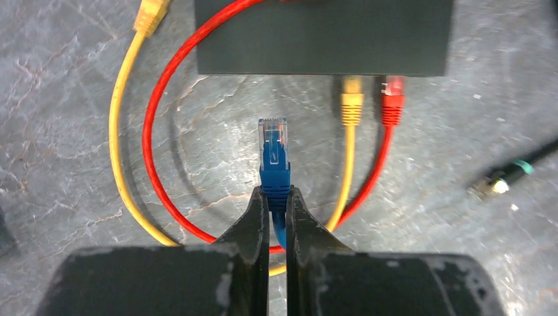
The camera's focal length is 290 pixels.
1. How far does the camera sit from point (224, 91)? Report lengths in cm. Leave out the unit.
20.9
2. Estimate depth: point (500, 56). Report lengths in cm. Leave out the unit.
19.9
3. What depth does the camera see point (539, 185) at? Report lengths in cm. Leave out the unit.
22.1
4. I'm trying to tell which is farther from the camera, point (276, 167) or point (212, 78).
point (212, 78)
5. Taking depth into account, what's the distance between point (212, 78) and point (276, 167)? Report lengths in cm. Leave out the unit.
11.5
